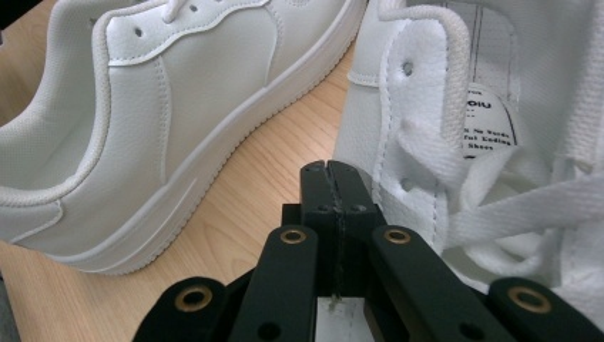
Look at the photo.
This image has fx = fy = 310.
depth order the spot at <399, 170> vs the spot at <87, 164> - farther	The spot at <87, 164>
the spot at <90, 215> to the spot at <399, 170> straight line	137 millimeters
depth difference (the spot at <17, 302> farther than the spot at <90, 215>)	59 millimeters
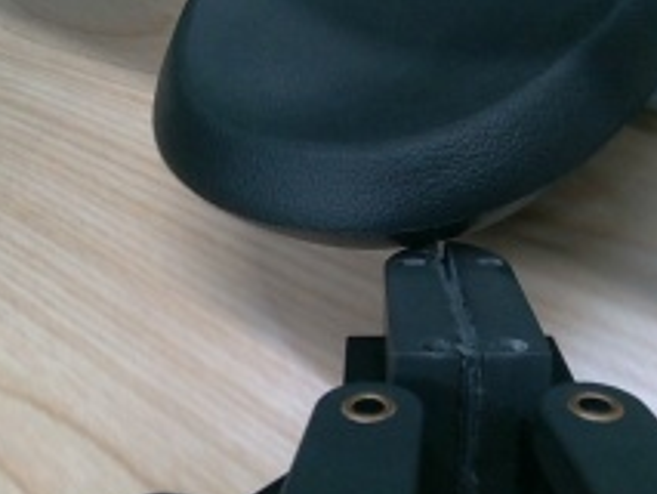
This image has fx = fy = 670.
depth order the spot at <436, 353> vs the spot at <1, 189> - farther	The spot at <1, 189>
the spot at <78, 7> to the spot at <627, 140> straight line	165 millimeters
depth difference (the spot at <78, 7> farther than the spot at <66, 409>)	69 millimeters
